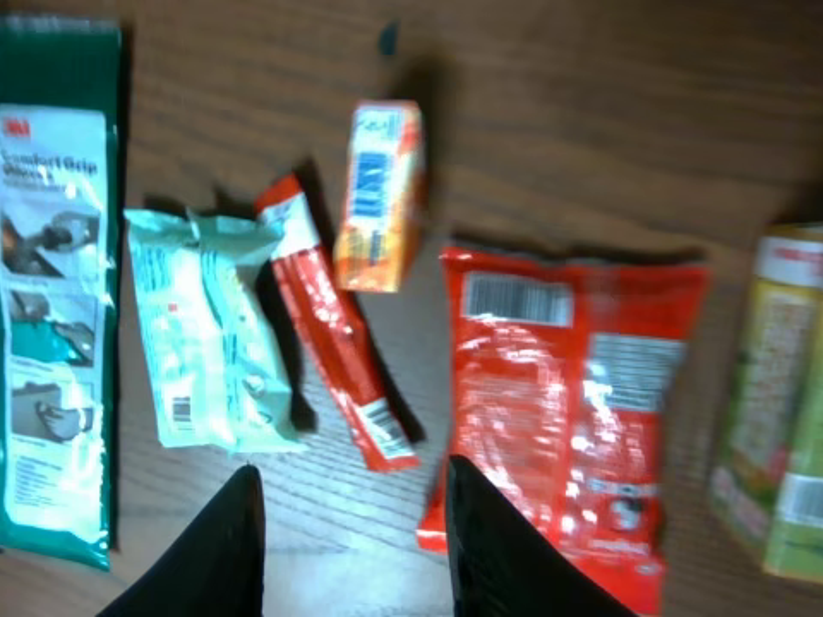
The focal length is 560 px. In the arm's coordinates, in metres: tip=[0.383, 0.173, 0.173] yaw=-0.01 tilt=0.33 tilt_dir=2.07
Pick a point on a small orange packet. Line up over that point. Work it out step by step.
Small orange packet: at (383, 206)
Where the gripper would land: (405, 325)
Error right in the picture ≈ -0.008 m
Error up in the picture ≈ 0.057 m
Picture right, in the arm's axes = (cos(yaw), sin(yaw)) = (cos(-0.01), sin(-0.01)) = (1.000, -0.010)
Picture up, in the arm's axes = (-sin(yaw), cos(yaw)) = (0.010, 1.000)
Move = error right × picture right + error up × picture up = -0.008 × (1.000, -0.010) + 0.057 × (0.010, 1.000) = (-0.007, 0.057) m
New position = tip + move = (0.383, 0.173) + (-0.007, 0.057) = (0.376, 0.230) m
Distance to move = √((-0.007)² + 0.057²) = 0.057 m
Lined up to begin with (within 0.02 m)? 0.057 ≥ 0.02, so no
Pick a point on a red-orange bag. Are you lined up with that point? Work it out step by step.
Red-orange bag: at (570, 328)
Where the gripper would land: (405, 325)
Error right in the picture ≈ 0.070 m
Error up in the picture ≈ 0.008 m
Picture right, in the arm's axes = (cos(yaw), sin(yaw)) = (cos(-0.01), sin(-0.01)) = (1.000, -0.010)
Picture up, in the arm's axes = (-sin(yaw), cos(yaw)) = (0.010, 1.000)
Move = error right × picture right + error up × picture up = 0.070 × (1.000, -0.010) + 0.008 × (0.010, 1.000) = (0.070, 0.007) m
New position = tip + move = (0.383, 0.173) + (0.070, 0.007) = (0.453, 0.180) m
Distance to move = √(0.070² + 0.007²) = 0.070 m
Lined up (within 0.02 m)? 0.070 ≥ 0.02, so no
